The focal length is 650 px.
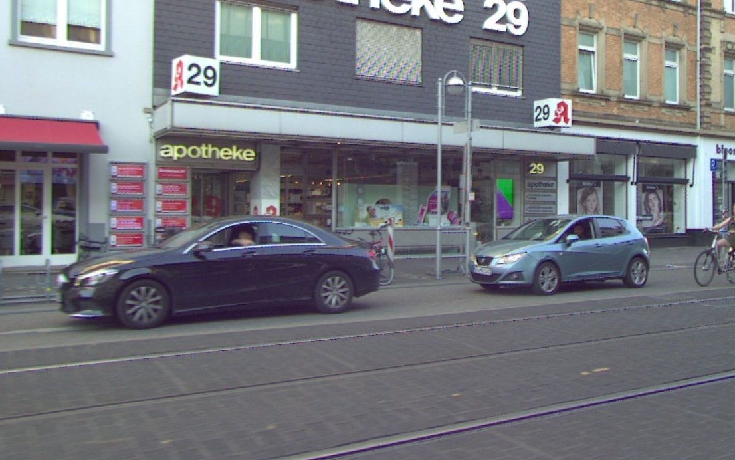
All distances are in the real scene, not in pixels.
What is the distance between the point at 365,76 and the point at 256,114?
4.33m

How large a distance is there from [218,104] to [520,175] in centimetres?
1068

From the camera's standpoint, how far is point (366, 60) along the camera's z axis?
18.0 metres

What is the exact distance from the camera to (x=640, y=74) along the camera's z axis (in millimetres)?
23847

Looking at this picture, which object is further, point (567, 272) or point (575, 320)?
point (567, 272)

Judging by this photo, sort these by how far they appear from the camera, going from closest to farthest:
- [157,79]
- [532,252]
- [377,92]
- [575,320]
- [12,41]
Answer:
[575,320] → [532,252] → [12,41] → [157,79] → [377,92]

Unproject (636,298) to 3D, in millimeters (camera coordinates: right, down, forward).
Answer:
(4062, 988, 9969)

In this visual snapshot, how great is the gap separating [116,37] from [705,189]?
72.3ft

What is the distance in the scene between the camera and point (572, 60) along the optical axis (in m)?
22.0

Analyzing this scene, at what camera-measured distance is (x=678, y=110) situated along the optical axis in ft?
82.0

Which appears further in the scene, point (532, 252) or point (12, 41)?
point (12, 41)

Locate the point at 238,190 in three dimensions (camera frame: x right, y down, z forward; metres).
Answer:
(-3.68, -1.09, 18.58)

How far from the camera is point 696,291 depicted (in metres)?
10.9

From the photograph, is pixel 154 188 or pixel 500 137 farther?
pixel 500 137

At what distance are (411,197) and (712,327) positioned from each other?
1230cm

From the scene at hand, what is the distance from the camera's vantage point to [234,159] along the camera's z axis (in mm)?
16253

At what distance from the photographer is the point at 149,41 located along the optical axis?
15167 millimetres

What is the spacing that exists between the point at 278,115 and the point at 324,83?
2.75 meters

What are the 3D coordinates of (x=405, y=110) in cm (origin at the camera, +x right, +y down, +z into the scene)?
(109, -332, 1867)

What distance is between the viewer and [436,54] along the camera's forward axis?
19188mm

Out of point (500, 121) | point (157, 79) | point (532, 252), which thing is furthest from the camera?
point (500, 121)

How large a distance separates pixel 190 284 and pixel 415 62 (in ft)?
39.9

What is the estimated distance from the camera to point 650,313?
8.53m
